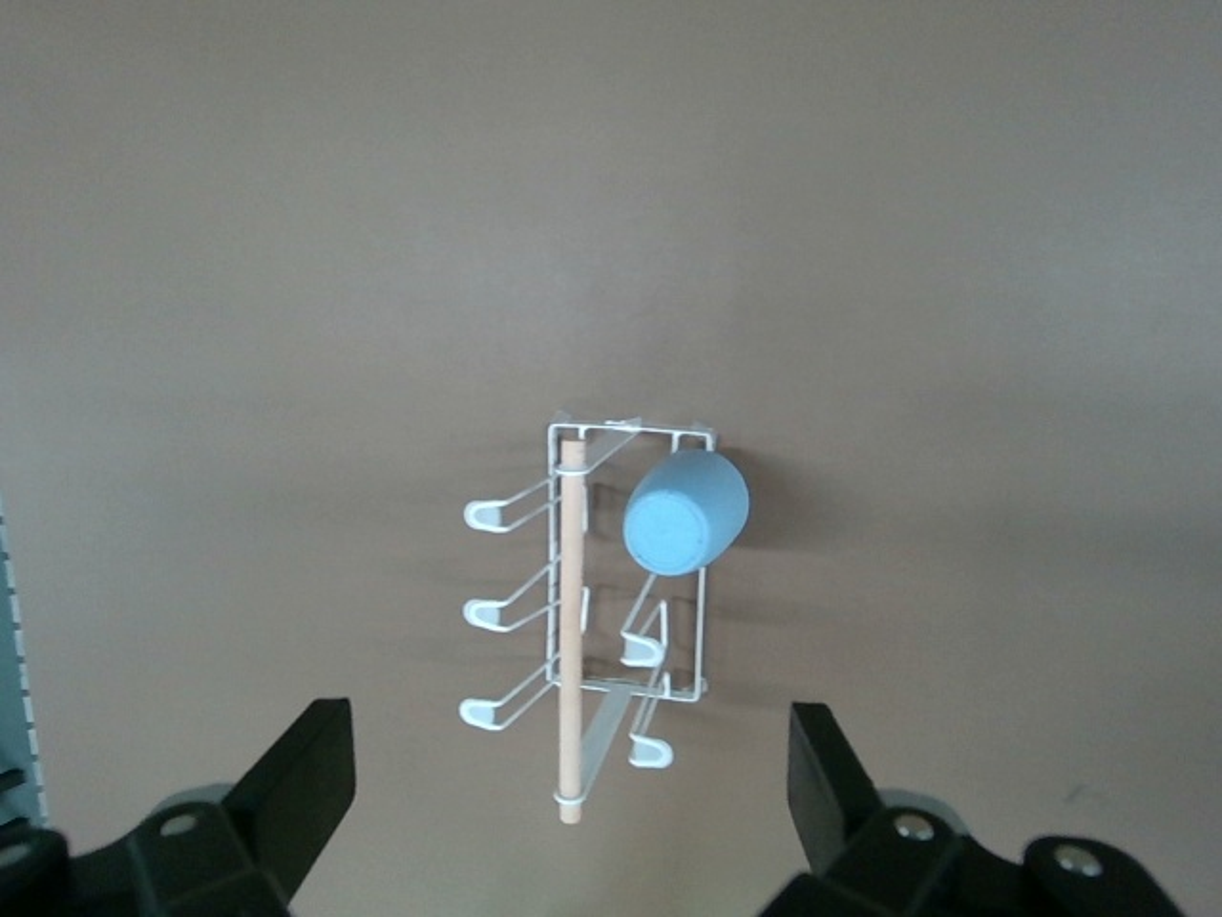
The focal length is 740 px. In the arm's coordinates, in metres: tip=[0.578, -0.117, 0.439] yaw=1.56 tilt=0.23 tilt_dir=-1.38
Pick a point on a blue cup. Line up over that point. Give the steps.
Blue cup: pixel (684, 514)
Where the gripper would land: (709, 504)
Error right in the picture ≈ -0.013 m
Error up in the picture ≈ -0.004 m
Picture right, in the arm's axes = (cos(yaw), sin(yaw)) = (cos(1.56), sin(1.56)) = (0.011, 1.000)
Picture up, in the arm's axes = (-sin(yaw), cos(yaw)) = (-1.000, 0.011)
Move = error right × picture right + error up × picture up = -0.013 × (0.011, 1.000) + (-0.004) × (-1.000, 0.011) = (0.004, -0.013) m
New position = tip + move = (0.578, -0.117) + (0.004, -0.013) = (0.582, -0.130) m
Length of the move = √(0.004² + (-0.013)²) = 0.014 m
Already lined up (within 0.02 m)? 0.014 < 0.02, so yes
